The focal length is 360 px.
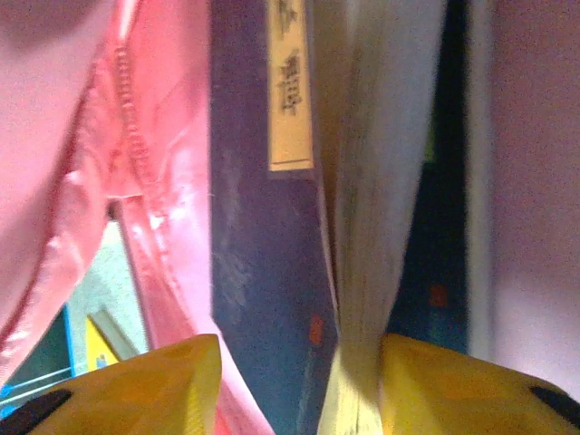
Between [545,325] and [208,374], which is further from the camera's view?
[545,325]

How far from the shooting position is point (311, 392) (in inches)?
4.30

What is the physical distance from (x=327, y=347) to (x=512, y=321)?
7.8 cm

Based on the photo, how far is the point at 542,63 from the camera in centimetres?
11.9

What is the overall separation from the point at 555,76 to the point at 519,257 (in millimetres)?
63

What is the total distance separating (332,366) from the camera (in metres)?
0.10

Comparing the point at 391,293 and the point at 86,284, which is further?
the point at 86,284

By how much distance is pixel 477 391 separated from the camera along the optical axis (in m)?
0.07

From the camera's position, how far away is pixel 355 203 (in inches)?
3.69

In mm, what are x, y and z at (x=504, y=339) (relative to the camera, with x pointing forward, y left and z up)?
(134, -81, -45)

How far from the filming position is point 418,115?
94mm

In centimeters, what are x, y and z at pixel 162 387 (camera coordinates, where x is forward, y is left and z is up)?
(6.6, 2.4, -3.1)

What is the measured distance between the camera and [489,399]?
0.201 feet

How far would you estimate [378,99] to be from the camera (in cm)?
9.2

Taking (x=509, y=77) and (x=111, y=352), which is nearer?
(x=509, y=77)

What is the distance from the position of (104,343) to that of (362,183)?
1.375 ft

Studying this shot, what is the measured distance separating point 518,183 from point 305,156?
82 mm
